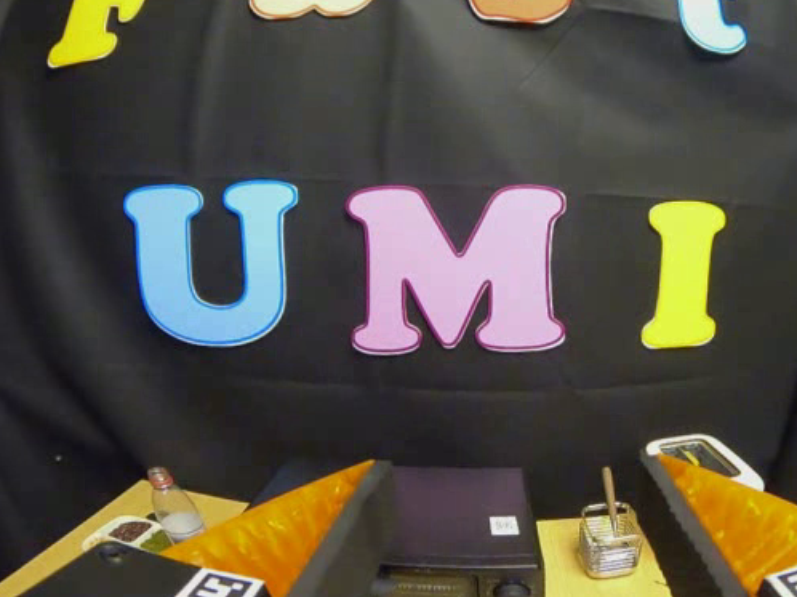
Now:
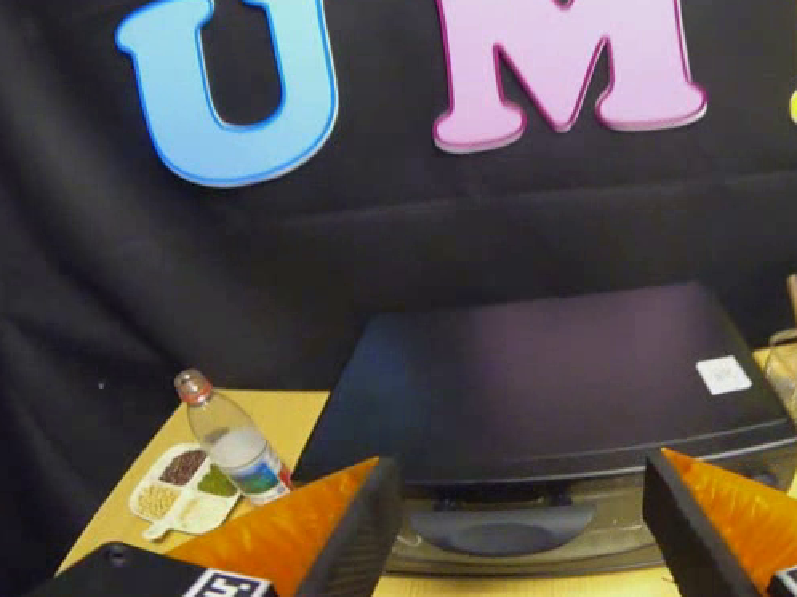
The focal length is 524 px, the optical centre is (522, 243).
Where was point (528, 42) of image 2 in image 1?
[429, 279]
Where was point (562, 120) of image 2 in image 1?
[449, 341]
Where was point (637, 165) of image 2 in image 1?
[506, 377]
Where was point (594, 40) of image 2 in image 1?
[479, 283]
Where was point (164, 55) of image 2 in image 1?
[159, 232]
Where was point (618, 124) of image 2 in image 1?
[492, 346]
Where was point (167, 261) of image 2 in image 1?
[137, 386]
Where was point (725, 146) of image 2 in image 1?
[581, 366]
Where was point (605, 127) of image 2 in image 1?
[482, 348]
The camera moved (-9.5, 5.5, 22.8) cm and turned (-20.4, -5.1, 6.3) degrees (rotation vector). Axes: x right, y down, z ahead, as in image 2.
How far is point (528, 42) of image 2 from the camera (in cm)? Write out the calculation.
Match in image 1: (429, 279)
Lens distortion: too large to triangulate
Depth by eye ≈ 60.5 cm
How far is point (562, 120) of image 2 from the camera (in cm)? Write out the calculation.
Match in image 1: (449, 341)
Lens distortion: too large to triangulate
Depth by eye ≈ 64.6 cm
